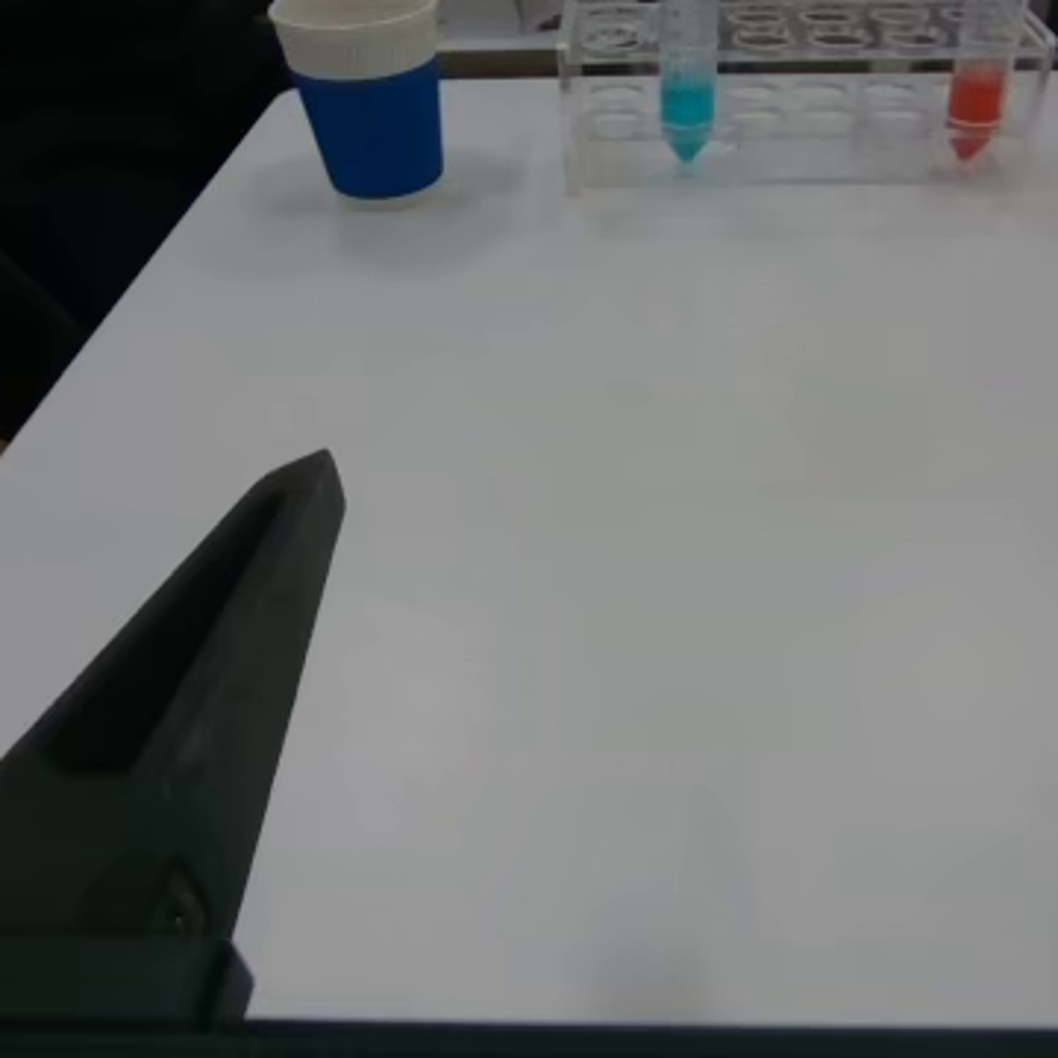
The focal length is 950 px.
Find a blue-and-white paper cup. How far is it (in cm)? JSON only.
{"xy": [362, 142], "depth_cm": 45.5}
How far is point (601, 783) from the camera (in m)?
0.250
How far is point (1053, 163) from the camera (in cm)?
51.2
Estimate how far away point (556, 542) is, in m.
0.314
